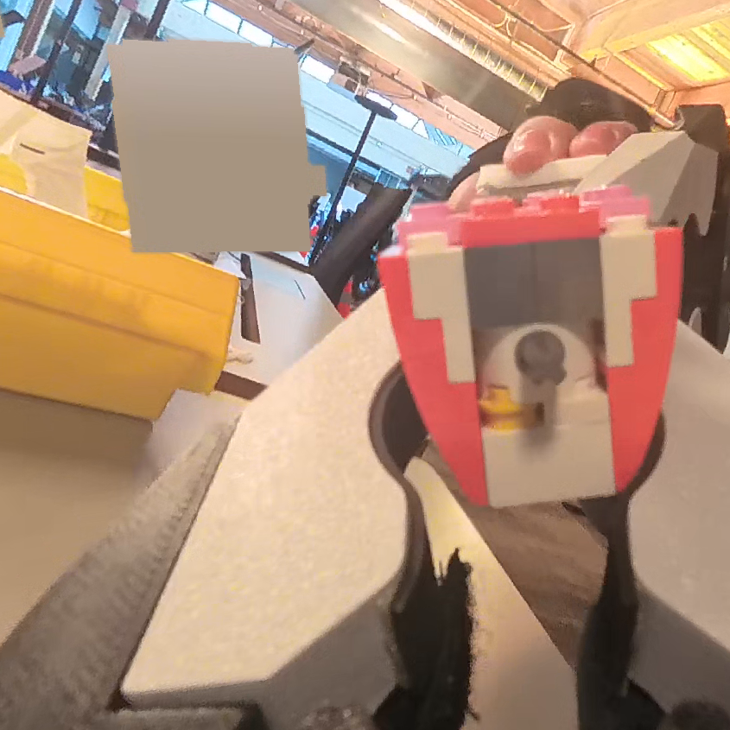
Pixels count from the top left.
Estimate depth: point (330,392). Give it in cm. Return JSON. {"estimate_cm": 10.2}
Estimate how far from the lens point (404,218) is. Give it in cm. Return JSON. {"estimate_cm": 8.5}
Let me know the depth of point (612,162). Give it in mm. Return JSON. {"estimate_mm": 144}
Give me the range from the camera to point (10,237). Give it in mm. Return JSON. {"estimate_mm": 381}
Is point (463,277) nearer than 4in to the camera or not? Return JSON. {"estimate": true}
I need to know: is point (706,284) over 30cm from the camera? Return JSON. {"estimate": false}
